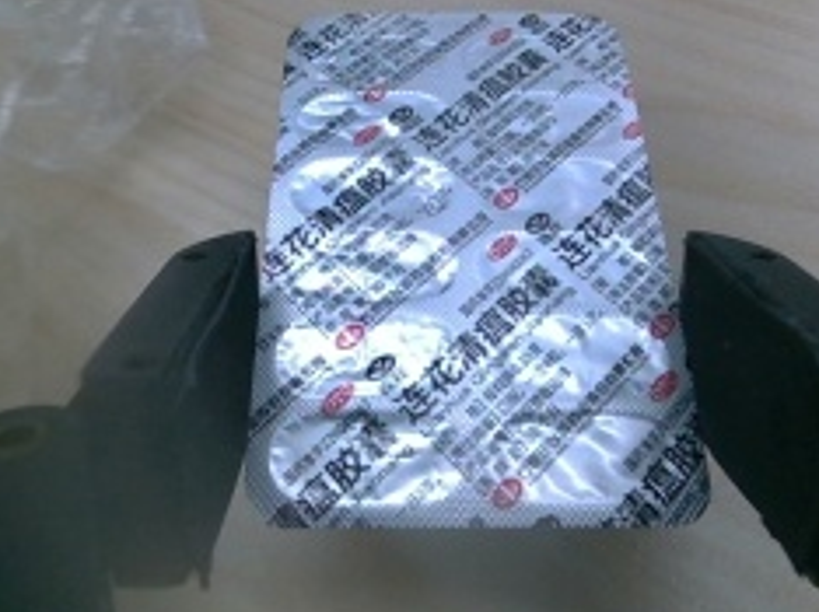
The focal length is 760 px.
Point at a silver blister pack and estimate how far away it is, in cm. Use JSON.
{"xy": [477, 403], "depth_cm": 8.4}
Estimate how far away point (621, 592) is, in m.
0.12
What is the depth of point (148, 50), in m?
0.16
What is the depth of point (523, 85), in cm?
10.7
